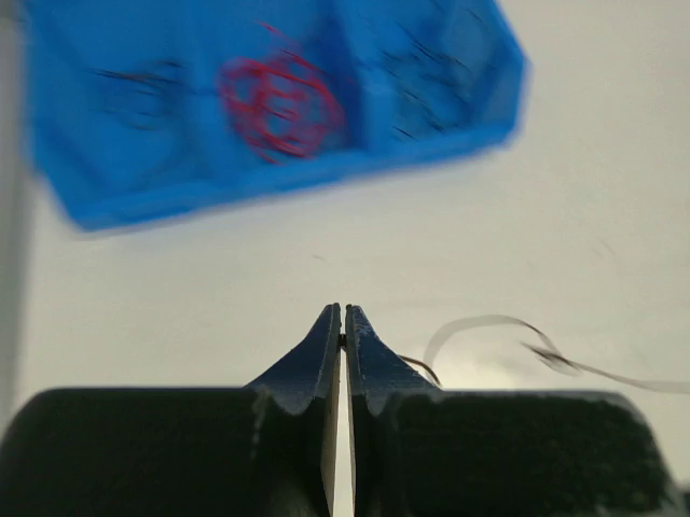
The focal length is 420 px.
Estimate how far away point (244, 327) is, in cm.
42.0
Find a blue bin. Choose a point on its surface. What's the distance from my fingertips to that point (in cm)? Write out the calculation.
Where the fingertips would meet: pixel (339, 318), depth ≈ 14.9 cm
Blue bin: pixel (423, 74), depth ≈ 51.7 cm
Forward = object depth - fingertip depth = 51.7 - 14.9 = 36.8 cm
Right of the fingertips ≈ 10.0 cm
Down from the fingertips ≈ -26.0 cm
Straight-line distance = sqrt(forward^2 + right^2 + down^2) = sqrt(36.8^2 + 10.0^2 + (-26.0)^2) = 46.2 cm
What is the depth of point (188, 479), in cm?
2.9
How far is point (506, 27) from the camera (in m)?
0.386
